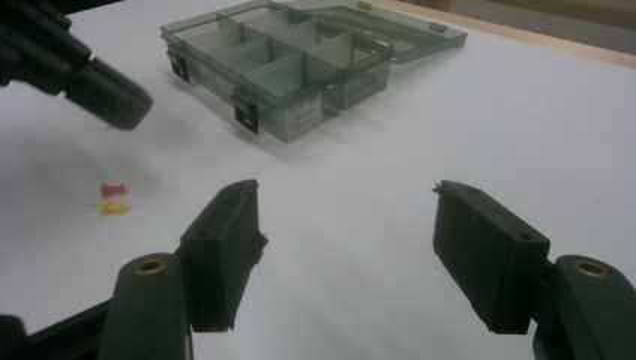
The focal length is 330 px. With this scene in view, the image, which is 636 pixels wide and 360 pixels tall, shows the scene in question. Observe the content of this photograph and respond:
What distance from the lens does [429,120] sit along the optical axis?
277 millimetres

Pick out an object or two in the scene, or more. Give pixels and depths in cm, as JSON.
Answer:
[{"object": "red pushpin", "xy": [114, 188], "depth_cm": 22.8}, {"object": "yellow pushpin", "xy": [113, 207], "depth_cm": 21.5}]

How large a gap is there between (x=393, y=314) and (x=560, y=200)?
142 millimetres

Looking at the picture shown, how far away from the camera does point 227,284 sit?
2.73 inches

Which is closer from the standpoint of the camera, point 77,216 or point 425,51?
point 77,216

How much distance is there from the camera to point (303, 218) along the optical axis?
0.209 m

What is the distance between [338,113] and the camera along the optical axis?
282 mm

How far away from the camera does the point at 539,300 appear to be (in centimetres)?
6.7

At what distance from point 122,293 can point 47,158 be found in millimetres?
267

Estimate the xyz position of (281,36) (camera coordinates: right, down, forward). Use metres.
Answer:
(-0.035, -0.139, 0.315)

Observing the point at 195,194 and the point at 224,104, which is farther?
the point at 224,104

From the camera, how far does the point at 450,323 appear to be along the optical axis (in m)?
0.162

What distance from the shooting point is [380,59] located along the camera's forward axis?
27.9 cm

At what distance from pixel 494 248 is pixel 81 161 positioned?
0.285 metres

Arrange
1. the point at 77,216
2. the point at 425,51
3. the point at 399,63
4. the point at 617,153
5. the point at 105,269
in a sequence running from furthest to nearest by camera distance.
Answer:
1. the point at 425,51
2. the point at 399,63
3. the point at 617,153
4. the point at 77,216
5. the point at 105,269

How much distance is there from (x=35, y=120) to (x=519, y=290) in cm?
37.4

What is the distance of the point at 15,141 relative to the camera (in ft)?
0.876

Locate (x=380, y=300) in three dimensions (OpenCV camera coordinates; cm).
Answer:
(3.3, 6.3, 17.1)
